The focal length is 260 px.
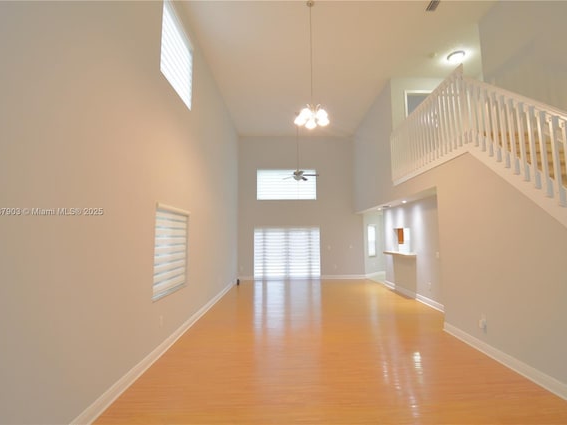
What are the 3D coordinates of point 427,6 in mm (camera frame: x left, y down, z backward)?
(-2339, -3330, -4147)

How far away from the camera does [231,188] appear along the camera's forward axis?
321 inches

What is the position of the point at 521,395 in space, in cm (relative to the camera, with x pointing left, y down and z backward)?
(-213, 164, -225)

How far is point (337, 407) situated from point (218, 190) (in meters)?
5.20

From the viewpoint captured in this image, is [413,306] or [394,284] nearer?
[413,306]

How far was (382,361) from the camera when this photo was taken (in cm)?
296

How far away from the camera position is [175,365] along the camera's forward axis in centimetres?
303

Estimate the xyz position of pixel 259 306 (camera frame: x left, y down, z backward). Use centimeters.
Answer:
(50, 202, -566)

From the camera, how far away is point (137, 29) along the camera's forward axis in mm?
2911

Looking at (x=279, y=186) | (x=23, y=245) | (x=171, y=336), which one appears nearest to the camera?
(x=23, y=245)

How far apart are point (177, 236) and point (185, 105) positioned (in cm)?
212

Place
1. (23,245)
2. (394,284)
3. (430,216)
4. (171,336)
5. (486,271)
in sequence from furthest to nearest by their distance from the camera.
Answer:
1. (394,284)
2. (430,216)
3. (171,336)
4. (486,271)
5. (23,245)

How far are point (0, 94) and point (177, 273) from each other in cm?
288

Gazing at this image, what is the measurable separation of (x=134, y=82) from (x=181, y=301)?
298cm

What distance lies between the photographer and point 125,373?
2590 mm

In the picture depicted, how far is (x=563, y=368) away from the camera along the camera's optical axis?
2186mm

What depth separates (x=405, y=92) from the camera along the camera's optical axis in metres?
6.05

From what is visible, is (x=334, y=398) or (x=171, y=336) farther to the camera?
(x=171, y=336)

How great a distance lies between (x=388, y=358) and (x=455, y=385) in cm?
72

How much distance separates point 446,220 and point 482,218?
0.73 metres

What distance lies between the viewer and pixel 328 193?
9.43m

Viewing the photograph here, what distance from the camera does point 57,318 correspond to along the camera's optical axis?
1858 mm

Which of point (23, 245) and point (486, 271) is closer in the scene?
point (23, 245)
